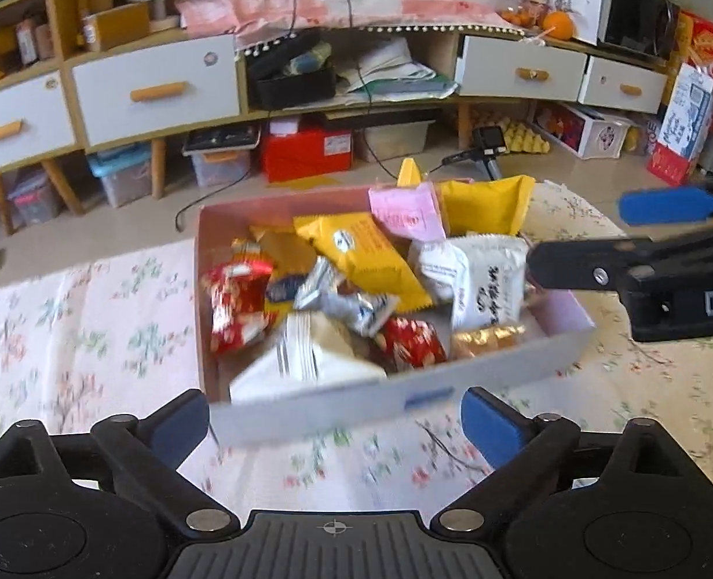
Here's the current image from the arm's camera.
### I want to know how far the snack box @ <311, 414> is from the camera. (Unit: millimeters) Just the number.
224

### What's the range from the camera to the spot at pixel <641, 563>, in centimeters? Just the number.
4.0

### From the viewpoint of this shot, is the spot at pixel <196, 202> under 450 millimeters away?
no

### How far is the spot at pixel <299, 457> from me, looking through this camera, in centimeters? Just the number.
23.5

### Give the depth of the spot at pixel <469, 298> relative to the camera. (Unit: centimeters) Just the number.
26.9

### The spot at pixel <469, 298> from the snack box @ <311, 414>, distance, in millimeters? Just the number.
122

